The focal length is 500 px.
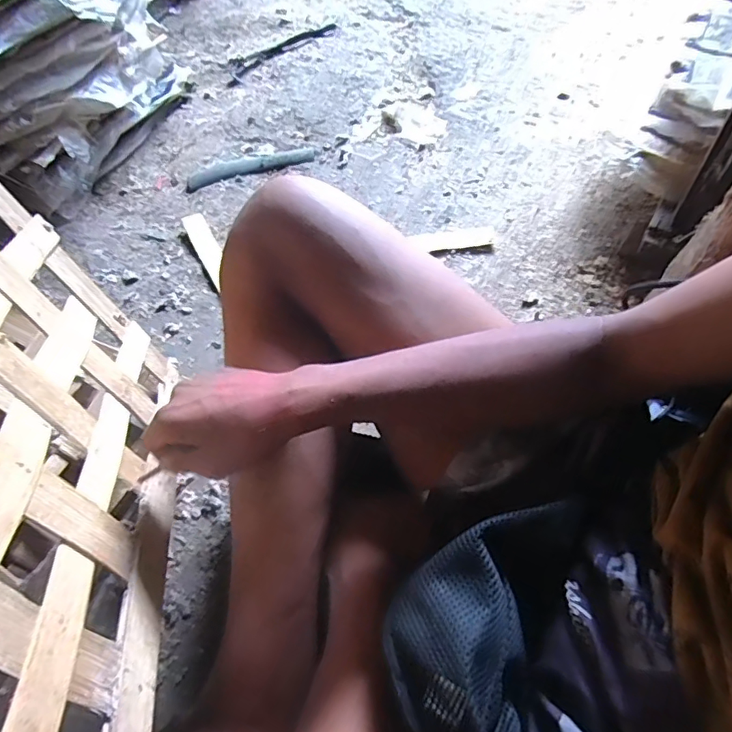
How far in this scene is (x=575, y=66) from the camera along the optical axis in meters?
0.852

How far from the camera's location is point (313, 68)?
0.879 m

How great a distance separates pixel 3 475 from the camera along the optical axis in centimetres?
29.8

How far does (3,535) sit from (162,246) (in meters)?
0.512

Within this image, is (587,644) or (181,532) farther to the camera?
(181,532)

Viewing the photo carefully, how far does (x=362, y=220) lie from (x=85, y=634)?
0.354m

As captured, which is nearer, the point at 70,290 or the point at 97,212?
the point at 70,290

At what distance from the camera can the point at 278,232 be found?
410mm

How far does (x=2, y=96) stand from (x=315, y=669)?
721 millimetres

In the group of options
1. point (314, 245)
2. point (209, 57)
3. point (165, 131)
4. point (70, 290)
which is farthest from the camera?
point (209, 57)

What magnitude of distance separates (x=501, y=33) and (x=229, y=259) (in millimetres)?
766

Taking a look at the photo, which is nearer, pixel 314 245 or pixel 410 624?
pixel 410 624

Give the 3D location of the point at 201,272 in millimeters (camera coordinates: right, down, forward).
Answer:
(-225, -127, 688)

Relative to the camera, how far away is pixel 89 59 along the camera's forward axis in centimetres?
68.5

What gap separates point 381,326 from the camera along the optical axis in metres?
0.419

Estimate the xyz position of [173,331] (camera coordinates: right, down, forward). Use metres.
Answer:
(-0.245, -0.044, 0.642)

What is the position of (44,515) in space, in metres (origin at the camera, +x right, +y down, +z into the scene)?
(-0.201, 0.093, 0.314)

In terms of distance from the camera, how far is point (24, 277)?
1.357 feet

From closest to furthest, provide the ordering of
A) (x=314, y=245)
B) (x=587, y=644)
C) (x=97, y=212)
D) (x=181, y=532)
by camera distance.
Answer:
(x=587, y=644) < (x=314, y=245) < (x=181, y=532) < (x=97, y=212)

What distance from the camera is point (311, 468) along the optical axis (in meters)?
0.408

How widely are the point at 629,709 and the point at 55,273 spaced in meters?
0.540

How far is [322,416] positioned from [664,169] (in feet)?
1.743

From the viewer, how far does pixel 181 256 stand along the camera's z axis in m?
0.704
